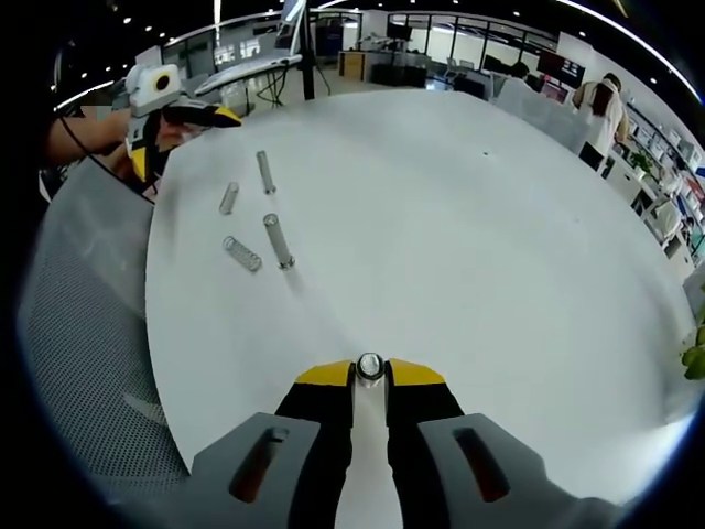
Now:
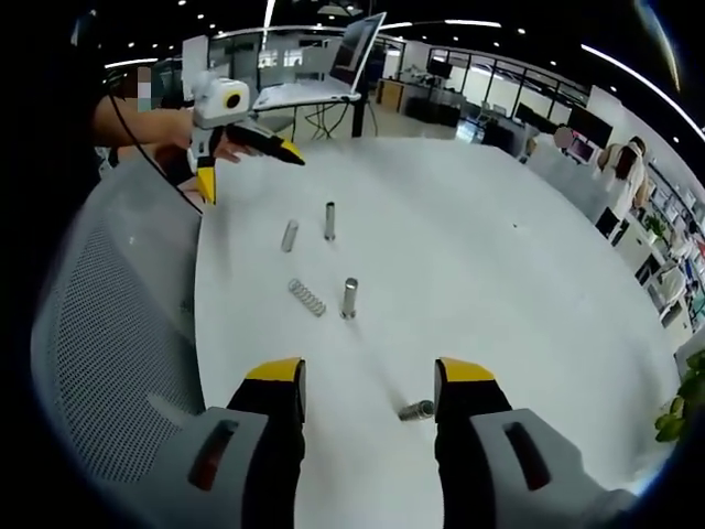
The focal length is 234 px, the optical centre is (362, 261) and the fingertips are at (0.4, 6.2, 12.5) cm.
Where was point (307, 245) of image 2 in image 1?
[247, 203]
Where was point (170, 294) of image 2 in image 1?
[128, 285]
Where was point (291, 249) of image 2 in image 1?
[230, 211]
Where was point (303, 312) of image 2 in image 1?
[238, 270]
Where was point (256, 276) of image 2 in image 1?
[197, 244]
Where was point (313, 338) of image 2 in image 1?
[250, 296]
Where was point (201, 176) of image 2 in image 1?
[134, 158]
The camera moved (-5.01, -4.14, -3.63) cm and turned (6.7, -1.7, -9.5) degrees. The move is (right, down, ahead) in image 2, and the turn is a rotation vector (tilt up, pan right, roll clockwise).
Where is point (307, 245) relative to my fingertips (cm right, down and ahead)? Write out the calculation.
Same point in image 1: (247, 203)
Lens distortion: too large to triangulate
Depth by eye ≈ 31.5 cm
Right of the camera ≈ -7.5 cm
Down from the camera ≈ -2.3 cm
From the fingertips = (right, down, depth) - fingertips = (-7.5, -2.3, 31.5) - (0.4, 6.2, 12.5) = (-7.9, -8.5, 19.0) cm
Would closing now pinch that exact spot? no
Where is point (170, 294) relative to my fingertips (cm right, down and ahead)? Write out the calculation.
Same point in image 1: (128, 285)
Lens distortion: too large to triangulate
Depth by eye ≈ 21.6 cm
Right of the camera ≈ -23.9 cm
Down from the camera ≈ 4.1 cm
From the fingertips = (right, down, depth) - fingertips = (-23.9, 4.1, 21.6) - (0.4, 6.2, 12.5) = (-24.3, -2.1, 9.1) cm
Would closing now pinch that exact spot? no
